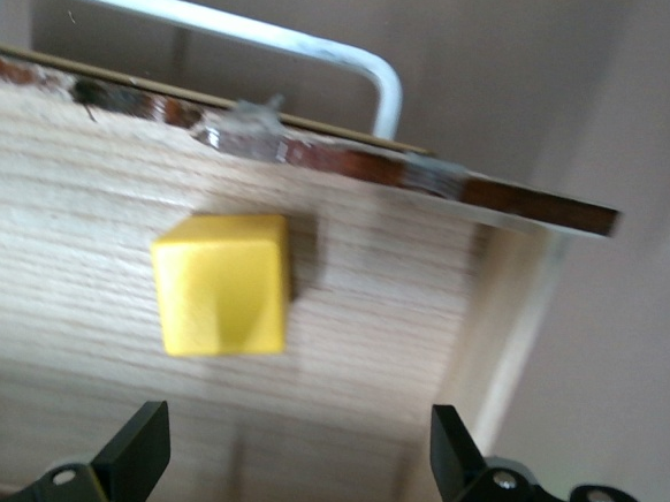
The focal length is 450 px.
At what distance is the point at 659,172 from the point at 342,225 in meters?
0.268

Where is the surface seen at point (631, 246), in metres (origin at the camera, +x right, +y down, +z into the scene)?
(0.230, -0.003, 0.343)

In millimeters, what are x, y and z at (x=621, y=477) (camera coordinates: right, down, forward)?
(271, 214, 417)

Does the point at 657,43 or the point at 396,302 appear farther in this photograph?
the point at 657,43

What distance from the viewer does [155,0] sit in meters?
0.161

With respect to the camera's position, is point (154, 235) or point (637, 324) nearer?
point (154, 235)

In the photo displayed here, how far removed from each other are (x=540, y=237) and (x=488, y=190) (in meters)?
0.051

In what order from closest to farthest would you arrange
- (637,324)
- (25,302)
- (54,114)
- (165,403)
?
(165,403) → (54,114) → (25,302) → (637,324)

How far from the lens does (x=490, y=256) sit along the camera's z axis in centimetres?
21.7

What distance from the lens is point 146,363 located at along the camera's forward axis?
23.5 centimetres

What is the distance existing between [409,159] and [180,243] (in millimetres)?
89

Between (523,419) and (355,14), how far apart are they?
359 mm

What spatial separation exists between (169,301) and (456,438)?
0.114 meters

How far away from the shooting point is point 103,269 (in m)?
0.218

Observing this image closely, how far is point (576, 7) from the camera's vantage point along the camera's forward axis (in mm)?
293

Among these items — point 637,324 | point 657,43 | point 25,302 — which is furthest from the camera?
point 637,324

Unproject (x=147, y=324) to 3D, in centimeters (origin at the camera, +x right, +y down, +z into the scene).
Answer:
(-9.6, 3.8, 22.8)

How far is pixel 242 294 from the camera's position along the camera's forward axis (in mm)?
172

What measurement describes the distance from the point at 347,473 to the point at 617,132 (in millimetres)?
299

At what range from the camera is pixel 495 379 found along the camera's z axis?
200 millimetres

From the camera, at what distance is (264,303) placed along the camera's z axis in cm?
17.3

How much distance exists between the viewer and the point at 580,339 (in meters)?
0.366

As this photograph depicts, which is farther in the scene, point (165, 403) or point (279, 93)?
point (279, 93)
